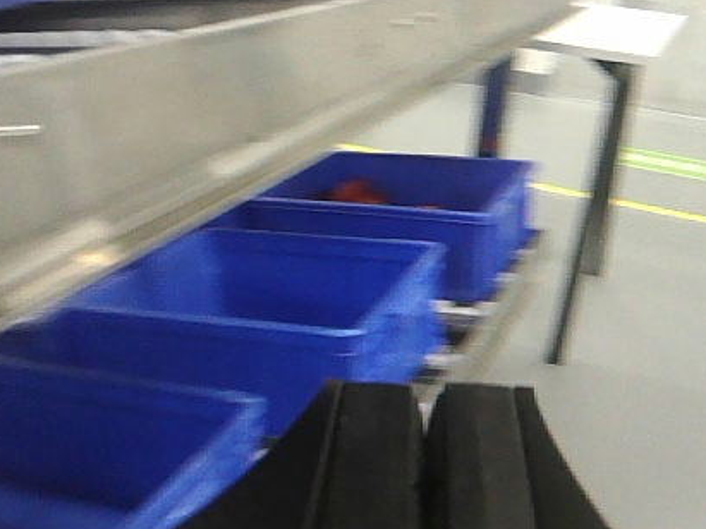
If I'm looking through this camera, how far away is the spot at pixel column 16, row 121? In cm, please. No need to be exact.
35 cm.
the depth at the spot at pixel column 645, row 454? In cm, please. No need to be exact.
168 cm.
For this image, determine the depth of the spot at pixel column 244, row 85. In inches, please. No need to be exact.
20 in.
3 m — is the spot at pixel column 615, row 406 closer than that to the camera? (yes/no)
Yes.
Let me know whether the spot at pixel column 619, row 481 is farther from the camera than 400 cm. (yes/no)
No.
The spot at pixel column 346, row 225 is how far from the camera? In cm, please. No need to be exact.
113 cm.
